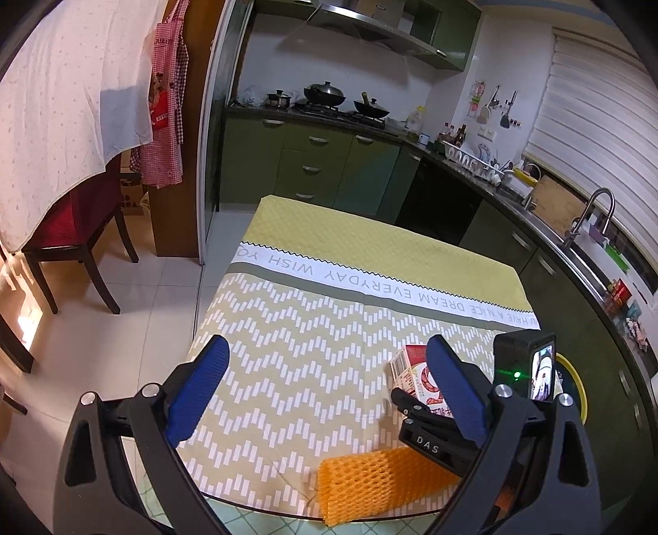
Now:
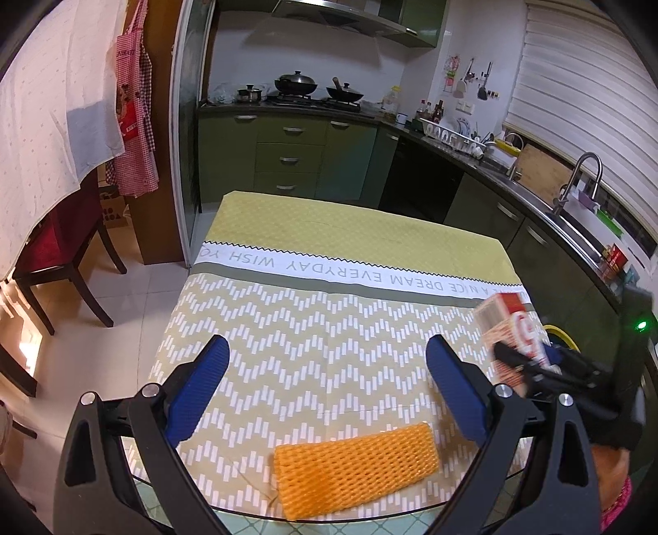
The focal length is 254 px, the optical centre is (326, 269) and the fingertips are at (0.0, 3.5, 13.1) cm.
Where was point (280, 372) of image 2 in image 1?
[321, 376]
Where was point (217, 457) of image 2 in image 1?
[256, 456]
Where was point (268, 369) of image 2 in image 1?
[310, 373]
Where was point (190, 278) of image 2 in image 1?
[228, 277]
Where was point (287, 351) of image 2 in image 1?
[327, 356]
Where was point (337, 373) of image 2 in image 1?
[374, 380]
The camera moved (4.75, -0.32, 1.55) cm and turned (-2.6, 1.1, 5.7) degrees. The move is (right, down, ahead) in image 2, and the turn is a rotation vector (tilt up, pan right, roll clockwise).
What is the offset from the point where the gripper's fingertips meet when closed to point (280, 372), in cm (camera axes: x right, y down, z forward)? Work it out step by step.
Match in image 1: (321, 376)
Lens distortion: too large to triangulate
Depth by eye ≈ 24.1 cm
Right of the camera ≈ -4.8 cm
Down from the camera ≈ 10.5 cm
Offset = (right, down, depth) - fingertips = (-4.8, 10.5, 24.1) - (0.0, 3.5, 13.1) = (-4.8, 7.0, 11.0) cm
Is that point where the fingertips would close? no
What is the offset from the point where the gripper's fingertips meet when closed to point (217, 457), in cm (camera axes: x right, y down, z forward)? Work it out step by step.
Match in image 1: (256, 456)
Lens distortion: too large to triangulate
Depth by eye ≈ 16.1 cm
Right of the camera ≈ -9.6 cm
Down from the camera ≈ 16.4 cm
Offset = (right, down, depth) - fingertips = (-9.6, 16.4, 16.1) - (0.0, 3.5, 13.1) = (-9.6, 12.9, 3.0) cm
Is that point where the fingertips would close? no
